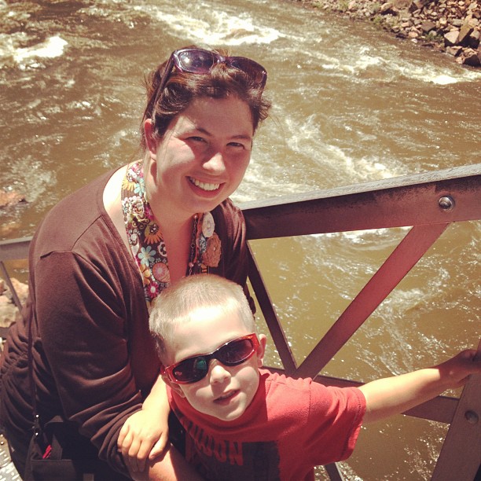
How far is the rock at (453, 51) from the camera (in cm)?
896.9
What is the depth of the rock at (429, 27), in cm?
971.1
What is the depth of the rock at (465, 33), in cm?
896.9
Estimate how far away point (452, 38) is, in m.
9.152
